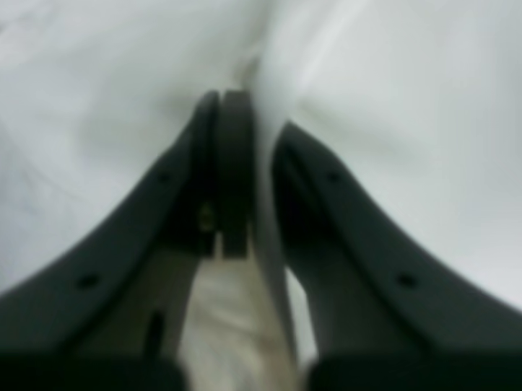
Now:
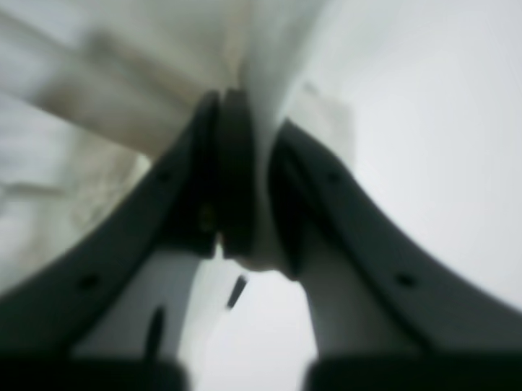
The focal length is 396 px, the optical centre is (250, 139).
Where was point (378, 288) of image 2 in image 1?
on the gripper
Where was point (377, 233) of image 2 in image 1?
on the gripper
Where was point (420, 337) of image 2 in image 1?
on the gripper
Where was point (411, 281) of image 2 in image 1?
on the gripper
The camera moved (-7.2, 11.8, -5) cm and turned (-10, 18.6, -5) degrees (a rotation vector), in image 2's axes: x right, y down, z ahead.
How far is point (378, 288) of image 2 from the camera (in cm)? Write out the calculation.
In image 1: it moves with the camera, so can't triangulate
Depth by eye ≈ 5.5 cm
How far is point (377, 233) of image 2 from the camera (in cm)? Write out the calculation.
In image 1: it moves with the camera, so can't triangulate
Depth by eye ≈ 6.6 cm
